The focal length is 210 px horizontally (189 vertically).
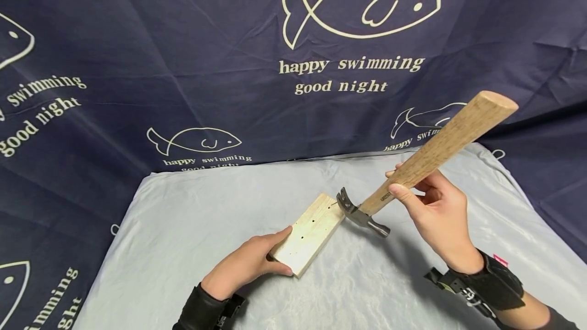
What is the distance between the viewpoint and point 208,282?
0.33 metres

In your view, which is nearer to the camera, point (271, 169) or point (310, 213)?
point (310, 213)

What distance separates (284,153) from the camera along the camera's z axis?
1.998 feet

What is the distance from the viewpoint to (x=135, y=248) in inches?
20.06

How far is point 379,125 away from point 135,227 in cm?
67.1

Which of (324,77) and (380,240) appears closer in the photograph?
(324,77)

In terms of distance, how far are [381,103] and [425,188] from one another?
8.62 inches

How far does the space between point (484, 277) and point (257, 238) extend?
33.8 centimetres

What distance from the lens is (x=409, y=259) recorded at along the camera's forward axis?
459mm

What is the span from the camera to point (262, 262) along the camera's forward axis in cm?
38.0

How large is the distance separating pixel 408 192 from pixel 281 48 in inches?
13.11

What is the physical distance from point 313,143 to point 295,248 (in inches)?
11.32

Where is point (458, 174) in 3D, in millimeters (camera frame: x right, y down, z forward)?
(445, 30, 589)

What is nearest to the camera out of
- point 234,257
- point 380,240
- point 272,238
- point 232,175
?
point 234,257

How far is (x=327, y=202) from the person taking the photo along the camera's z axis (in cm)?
52.0

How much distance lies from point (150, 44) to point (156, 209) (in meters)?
0.44

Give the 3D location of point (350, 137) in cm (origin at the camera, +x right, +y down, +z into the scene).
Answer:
(13.6, -7.5, 53.7)

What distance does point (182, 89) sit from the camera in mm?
415

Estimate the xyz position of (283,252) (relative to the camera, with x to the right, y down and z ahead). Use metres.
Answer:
(-0.028, 0.202, 0.446)

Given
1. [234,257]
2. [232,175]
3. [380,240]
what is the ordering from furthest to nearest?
1. [232,175]
2. [380,240]
3. [234,257]

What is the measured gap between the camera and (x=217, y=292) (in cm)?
31.6

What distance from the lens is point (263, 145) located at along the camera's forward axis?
0.58 meters

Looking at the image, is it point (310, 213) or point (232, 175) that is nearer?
point (310, 213)
